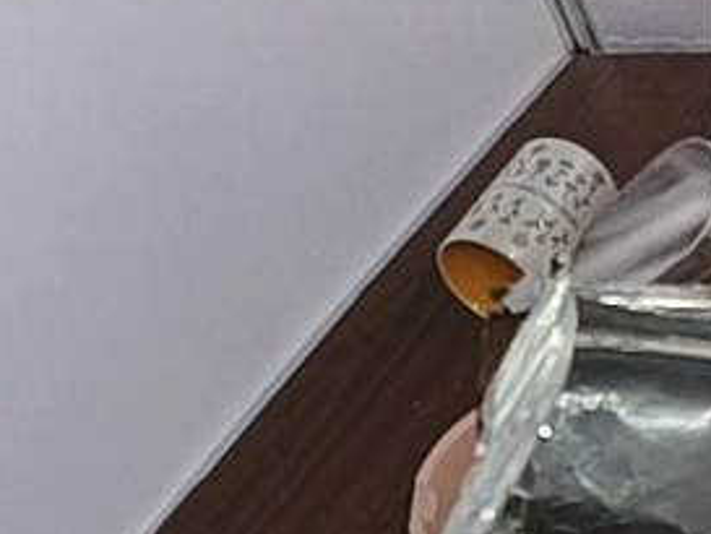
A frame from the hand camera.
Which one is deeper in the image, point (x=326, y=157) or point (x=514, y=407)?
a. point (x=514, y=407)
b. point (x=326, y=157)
b
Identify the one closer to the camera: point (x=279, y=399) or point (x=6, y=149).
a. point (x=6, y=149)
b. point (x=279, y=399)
a
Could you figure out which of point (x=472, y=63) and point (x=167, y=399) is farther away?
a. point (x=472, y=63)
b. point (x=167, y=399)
a
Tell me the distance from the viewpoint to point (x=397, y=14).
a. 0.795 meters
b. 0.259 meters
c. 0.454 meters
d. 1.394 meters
a
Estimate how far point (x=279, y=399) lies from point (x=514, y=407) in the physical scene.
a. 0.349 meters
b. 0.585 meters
b
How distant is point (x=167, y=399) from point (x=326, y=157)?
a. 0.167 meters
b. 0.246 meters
b
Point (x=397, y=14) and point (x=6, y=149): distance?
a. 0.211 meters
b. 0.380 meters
b
